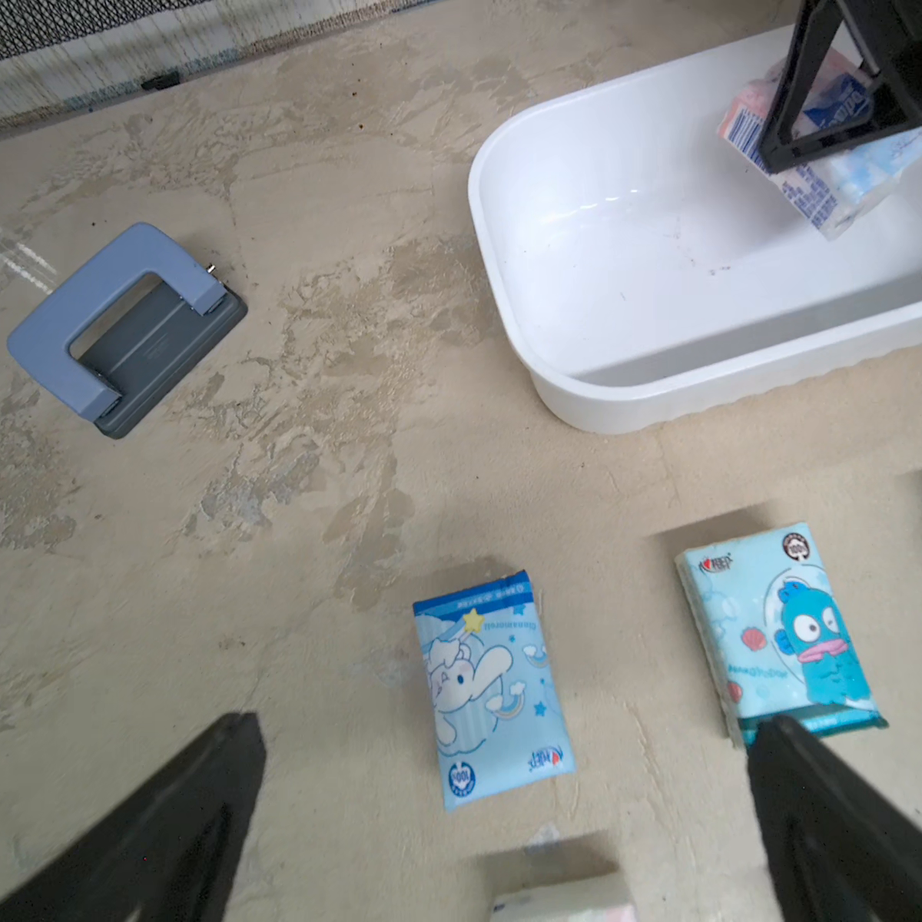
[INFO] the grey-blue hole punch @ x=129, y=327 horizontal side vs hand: Left
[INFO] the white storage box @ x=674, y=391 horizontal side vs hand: Right
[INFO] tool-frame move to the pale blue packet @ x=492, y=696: Left 0.7 cm; down 8.2 cm; forward 7.4 cm
